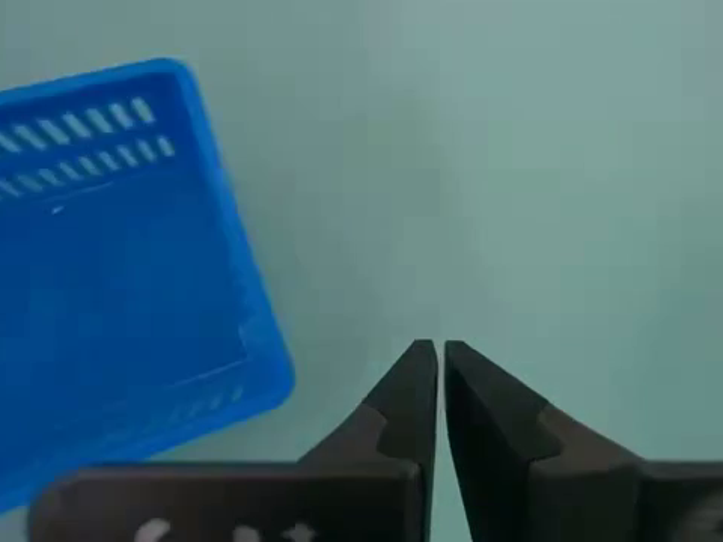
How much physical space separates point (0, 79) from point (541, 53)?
0.764ft

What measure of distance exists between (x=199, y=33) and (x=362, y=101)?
0.07m

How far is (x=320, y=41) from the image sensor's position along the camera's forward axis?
0.718 feet

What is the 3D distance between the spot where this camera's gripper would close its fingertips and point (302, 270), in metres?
0.11

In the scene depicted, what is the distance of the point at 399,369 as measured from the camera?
0.284 ft

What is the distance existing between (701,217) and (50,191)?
0.29 meters

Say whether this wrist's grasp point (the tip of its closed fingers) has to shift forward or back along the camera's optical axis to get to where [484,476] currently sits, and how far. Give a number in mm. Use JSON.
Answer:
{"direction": "back", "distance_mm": 36}

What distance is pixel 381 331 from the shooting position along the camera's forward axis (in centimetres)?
20.9

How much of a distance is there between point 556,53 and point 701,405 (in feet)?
0.60

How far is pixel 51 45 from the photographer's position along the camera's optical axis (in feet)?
0.68

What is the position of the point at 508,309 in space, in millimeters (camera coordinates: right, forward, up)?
(66, 216, -17)

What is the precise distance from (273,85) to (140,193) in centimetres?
7.2

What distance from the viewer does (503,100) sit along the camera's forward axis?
0.23 m

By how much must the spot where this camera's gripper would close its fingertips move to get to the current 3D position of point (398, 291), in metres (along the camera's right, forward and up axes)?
(-0.002, 0.103, 0.011)

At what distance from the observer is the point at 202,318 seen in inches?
7.84

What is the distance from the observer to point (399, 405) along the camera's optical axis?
0.07 m

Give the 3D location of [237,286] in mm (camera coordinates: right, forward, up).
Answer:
(-50, 201, -6)

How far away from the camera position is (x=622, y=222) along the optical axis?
0.23 m

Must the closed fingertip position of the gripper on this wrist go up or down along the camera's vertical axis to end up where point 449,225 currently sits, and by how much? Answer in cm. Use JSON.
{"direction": "up", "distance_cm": 4.1}

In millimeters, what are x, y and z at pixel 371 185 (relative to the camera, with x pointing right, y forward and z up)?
(5, 214, 37)

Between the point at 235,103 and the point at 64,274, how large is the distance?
0.10 metres

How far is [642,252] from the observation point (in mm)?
226
